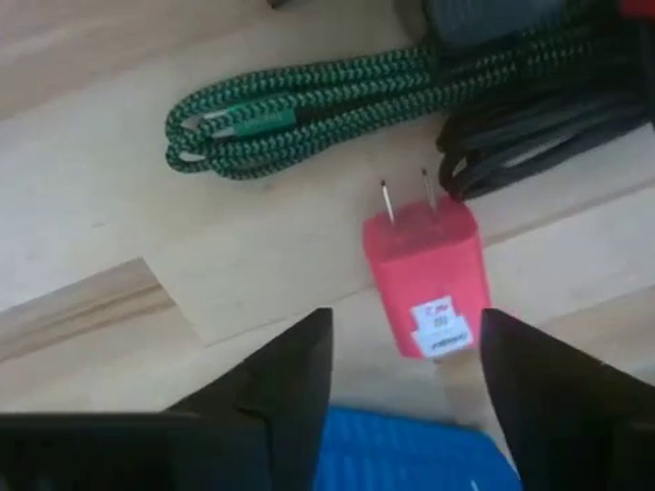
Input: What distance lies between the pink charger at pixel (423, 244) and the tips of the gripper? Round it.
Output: From the fingertips, the distance to the pink charger at pixel (423, 244) comes to 0.03 metres.
